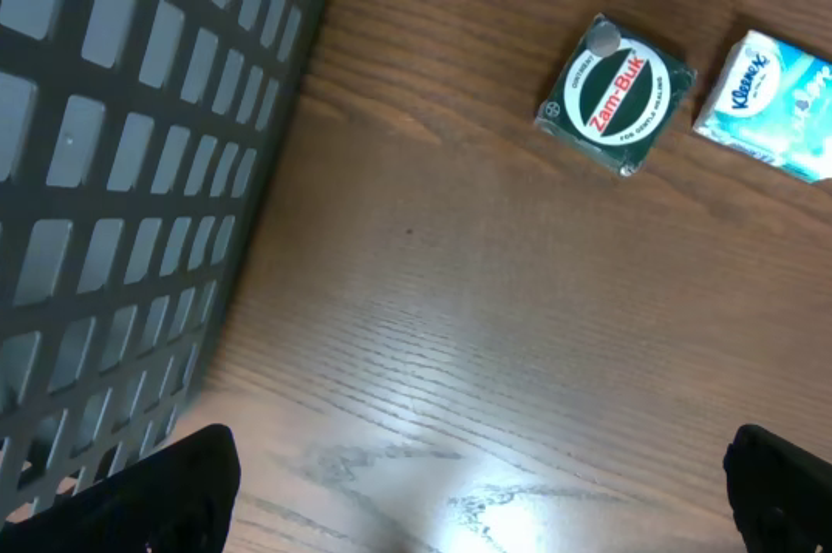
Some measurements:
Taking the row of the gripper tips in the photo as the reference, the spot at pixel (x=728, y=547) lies below it.
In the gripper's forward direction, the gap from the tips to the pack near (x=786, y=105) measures 20 cm.
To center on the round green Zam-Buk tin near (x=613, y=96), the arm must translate right.
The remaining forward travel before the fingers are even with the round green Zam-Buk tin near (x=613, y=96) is 21 cm.
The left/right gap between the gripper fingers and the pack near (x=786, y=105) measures 16 cm right.
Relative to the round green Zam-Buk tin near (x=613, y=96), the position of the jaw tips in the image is lower.
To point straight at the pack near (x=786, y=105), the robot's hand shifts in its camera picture up.
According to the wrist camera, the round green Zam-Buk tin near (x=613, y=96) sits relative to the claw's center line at 4 cm up.
